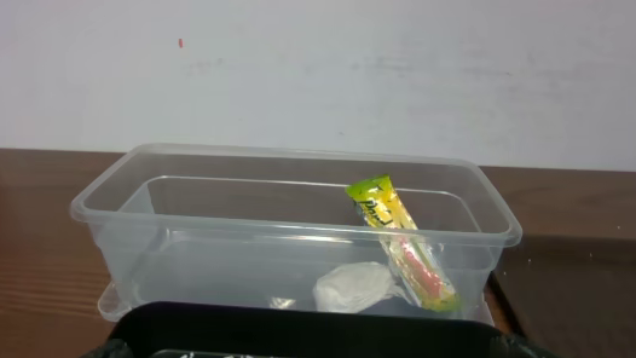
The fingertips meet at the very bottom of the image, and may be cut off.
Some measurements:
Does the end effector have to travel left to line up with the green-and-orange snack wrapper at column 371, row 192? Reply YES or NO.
NO.
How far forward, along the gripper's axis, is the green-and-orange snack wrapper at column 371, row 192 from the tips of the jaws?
~24.6 centimeters.
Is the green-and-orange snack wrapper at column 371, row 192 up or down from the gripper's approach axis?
Down.
